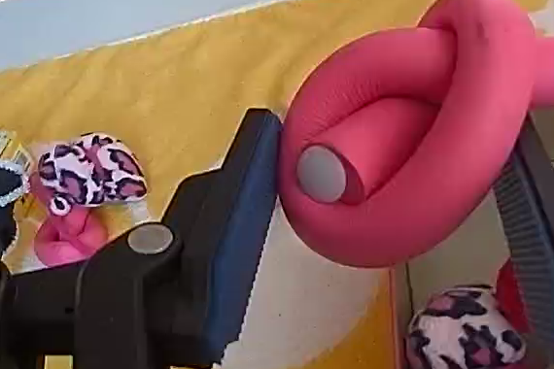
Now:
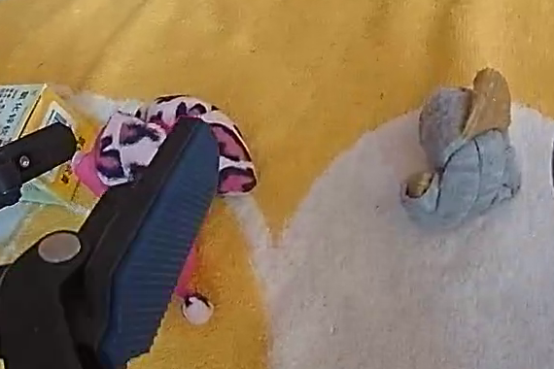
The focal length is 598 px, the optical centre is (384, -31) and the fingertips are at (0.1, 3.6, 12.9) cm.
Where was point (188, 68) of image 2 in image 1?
[106, 124]
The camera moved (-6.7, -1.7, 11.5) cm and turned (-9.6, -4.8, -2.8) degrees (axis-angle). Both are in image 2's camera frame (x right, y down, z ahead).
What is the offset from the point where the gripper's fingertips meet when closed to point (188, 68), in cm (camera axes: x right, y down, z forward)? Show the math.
Match in image 1: (106, 124)
Lens distortion: too large to triangulate
Estimated depth ≈ 30.6 cm
Right of the camera ≈ -10.5 cm
Down from the camera ≈ 5.3 cm
Offset = (right, down, depth) − fingertips = (-10.5, 5.3, 30.6) − (0.1, 3.6, 12.9) = (-10.6, 1.7, 17.7) cm
Would the fingertips close on that exact spot? no
